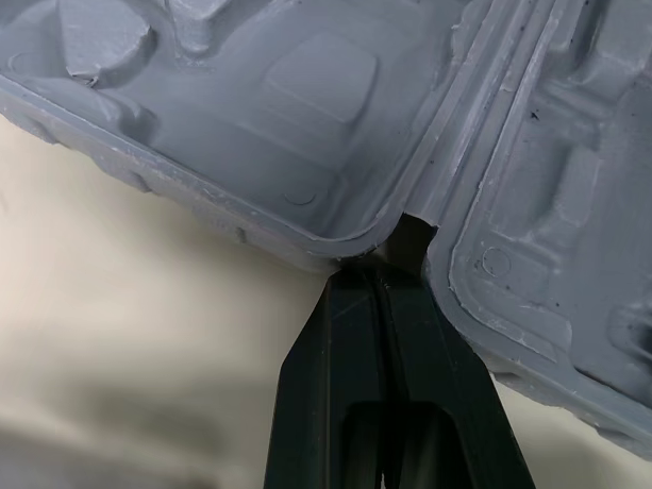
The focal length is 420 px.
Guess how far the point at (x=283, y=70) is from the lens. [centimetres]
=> Around 11.3 centimetres
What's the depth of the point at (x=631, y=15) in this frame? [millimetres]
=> Around 127 millimetres
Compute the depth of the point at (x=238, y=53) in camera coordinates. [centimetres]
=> Around 11.4 centimetres
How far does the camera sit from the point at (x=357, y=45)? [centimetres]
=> Around 12.2 centimetres
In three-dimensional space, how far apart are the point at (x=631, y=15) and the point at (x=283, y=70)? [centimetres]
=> Around 10.9 centimetres
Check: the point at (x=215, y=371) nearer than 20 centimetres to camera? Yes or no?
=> Yes
